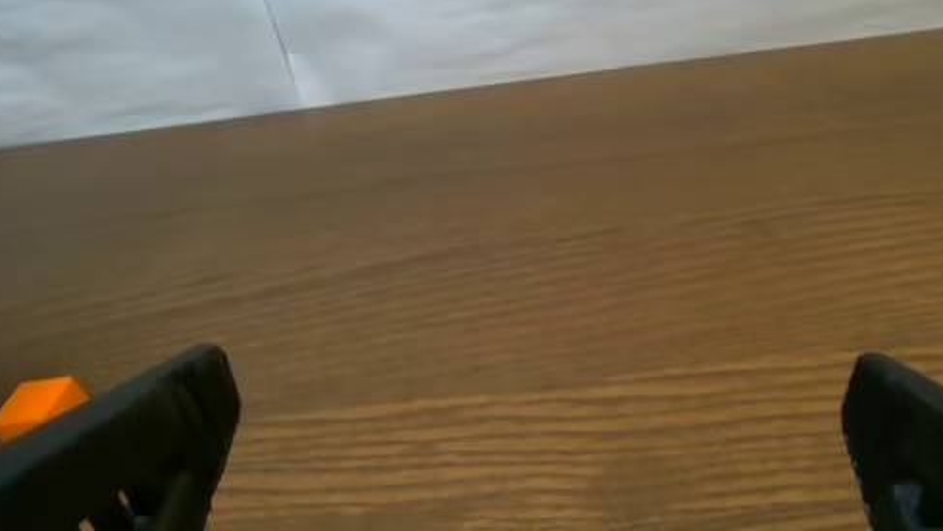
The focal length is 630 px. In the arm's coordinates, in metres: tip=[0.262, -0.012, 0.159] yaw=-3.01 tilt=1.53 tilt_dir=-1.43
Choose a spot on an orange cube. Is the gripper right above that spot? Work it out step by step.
Orange cube: pixel (37, 404)
Where the gripper would land: below the picture
Error right in the picture ≈ -0.268 m
Error up in the picture ≈ 0.134 m
Picture right, in the arm's axes = (cos(yaw), sin(yaw)) = (cos(-3.01), sin(-3.01)) = (-0.991, -0.131)
Picture up, in the arm's axes = (-sin(yaw), cos(yaw)) = (0.131, -0.991)
Move = error right × picture right + error up × picture up = -0.268 × (-0.991, -0.131) + 0.134 × (0.131, -0.991) = (0.283, -0.098) m
New position = tip + move = (0.262, -0.012) + (0.283, -0.098) = (0.545, -0.110) m
Distance to move = √(0.283² + (-0.098)²) = 0.299 m
Lined up (within 0.02 m)? 0.299 ≥ 0.02, so no
